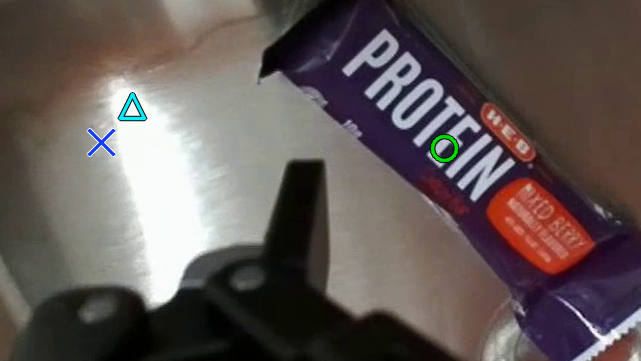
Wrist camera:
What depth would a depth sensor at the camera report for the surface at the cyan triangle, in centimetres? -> The camera is 26.7 cm from the surface at the cyan triangle.
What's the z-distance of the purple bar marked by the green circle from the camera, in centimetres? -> The camera is 24.4 cm from the purple bar marked by the green circle.
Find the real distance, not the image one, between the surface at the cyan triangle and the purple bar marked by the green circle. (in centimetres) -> I'd say 9.8 cm.
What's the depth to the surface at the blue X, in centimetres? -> About 27.2 cm from the camera.
